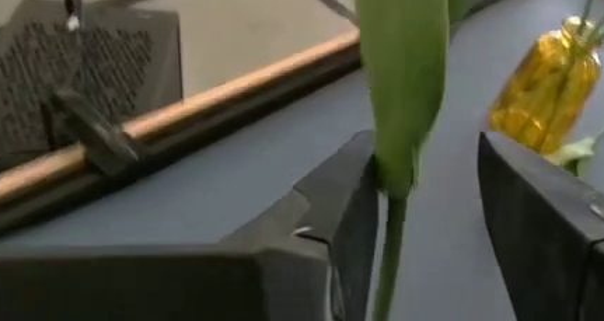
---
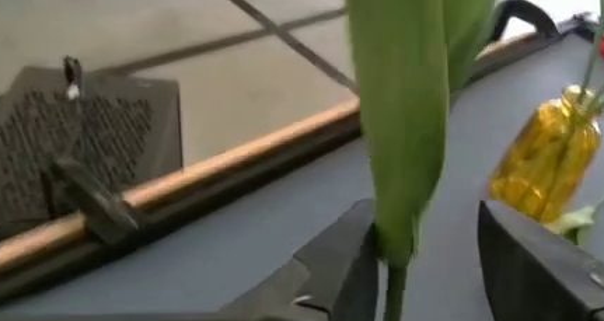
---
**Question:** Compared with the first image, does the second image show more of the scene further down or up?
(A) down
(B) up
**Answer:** B

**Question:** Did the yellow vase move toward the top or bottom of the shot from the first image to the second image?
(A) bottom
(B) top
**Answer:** A

